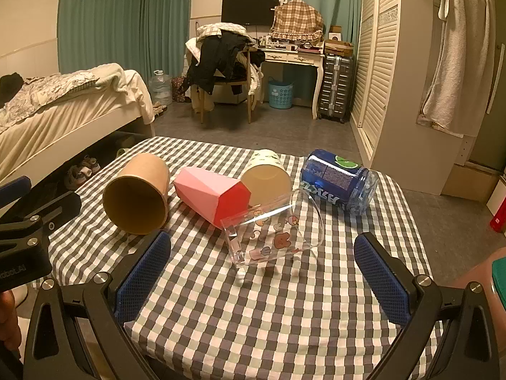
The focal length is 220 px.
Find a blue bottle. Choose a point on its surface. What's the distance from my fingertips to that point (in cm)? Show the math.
Where the fingertips would meet: pixel (265, 229), depth ≈ 12.9 cm
Blue bottle: pixel (330, 177), depth ≈ 30.3 cm
Ahead = object depth - fingertip depth = 30.3 - 12.9 = 17.4 cm
Right of the fingertips ≈ 9.3 cm
Down from the fingertips ≈ -2.4 cm
Straight-line distance = √(ahead² + right² + down²) = √(17.4² + 9.3² + (-2.4)²) = 19.9 cm
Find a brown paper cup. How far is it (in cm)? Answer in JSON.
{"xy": [135, 199], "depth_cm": 27.9}
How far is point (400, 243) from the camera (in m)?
0.255
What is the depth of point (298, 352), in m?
0.142
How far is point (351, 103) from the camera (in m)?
2.333
